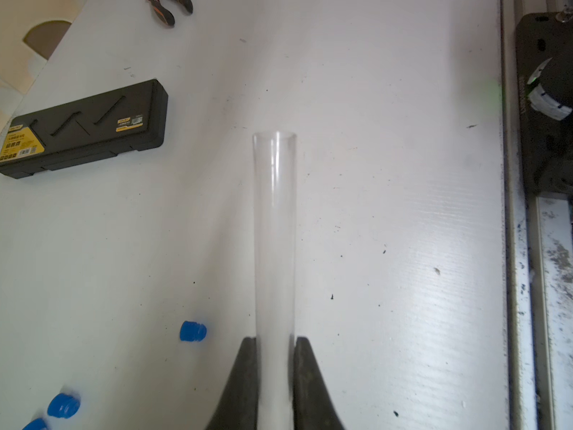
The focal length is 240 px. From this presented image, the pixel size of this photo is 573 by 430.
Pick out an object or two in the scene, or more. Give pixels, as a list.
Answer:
- clear test tube [274,230]

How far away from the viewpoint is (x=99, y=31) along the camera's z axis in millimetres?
423

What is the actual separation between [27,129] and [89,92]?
0.10 meters

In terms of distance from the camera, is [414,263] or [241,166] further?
[241,166]

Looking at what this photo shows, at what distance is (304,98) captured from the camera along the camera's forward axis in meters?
0.29

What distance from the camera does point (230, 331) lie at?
0.717 ft

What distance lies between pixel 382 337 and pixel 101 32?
0.62 m

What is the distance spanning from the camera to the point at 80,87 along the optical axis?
1.243ft

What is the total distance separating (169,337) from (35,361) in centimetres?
15.6

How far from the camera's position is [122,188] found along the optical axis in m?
0.29

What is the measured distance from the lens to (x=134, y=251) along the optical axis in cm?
26.2

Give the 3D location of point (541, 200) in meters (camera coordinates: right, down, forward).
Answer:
(0.216, -0.011, 0.213)

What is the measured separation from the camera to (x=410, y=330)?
198 millimetres

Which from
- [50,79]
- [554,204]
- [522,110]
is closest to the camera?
[554,204]

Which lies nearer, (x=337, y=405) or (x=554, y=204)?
(x=337, y=405)

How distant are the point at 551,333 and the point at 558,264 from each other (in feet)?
0.16

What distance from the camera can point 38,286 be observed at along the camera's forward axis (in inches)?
10.57

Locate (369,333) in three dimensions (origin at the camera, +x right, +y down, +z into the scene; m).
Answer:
(0.068, 0.092, 0.202)
